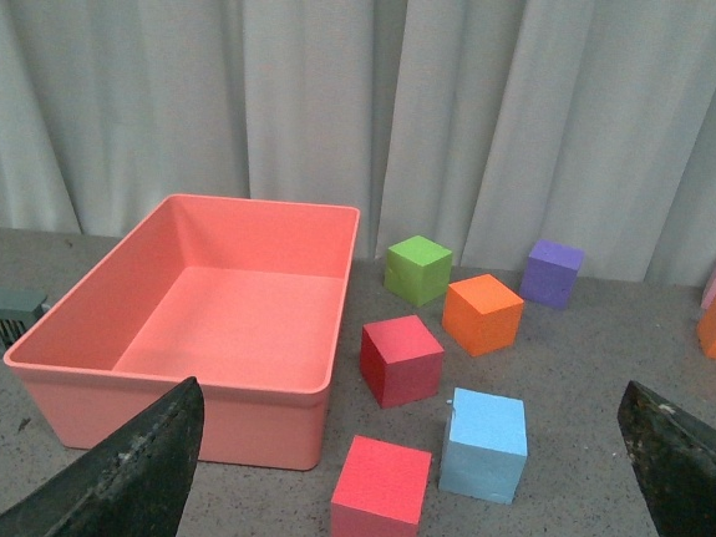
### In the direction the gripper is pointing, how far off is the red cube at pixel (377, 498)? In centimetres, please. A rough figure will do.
15 cm along the approach axis.

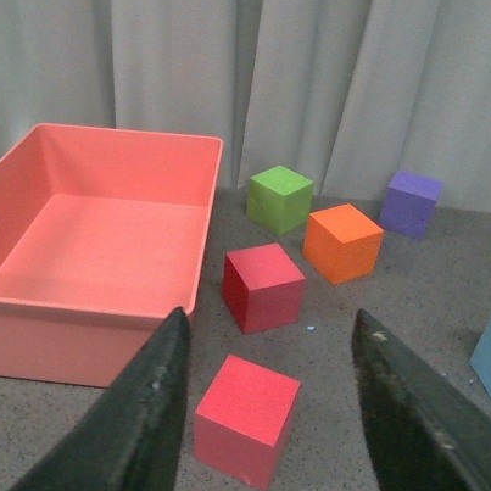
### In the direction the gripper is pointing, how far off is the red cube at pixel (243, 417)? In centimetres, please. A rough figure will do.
15 cm along the approach axis.

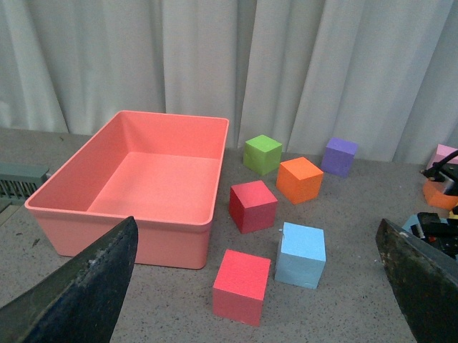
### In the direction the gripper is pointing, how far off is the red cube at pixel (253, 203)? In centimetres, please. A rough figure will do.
30 cm along the approach axis.

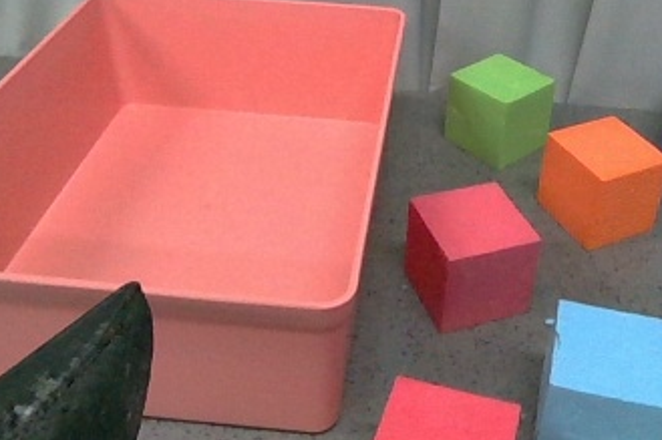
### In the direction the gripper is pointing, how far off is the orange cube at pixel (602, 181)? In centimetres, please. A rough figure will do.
37 cm along the approach axis.

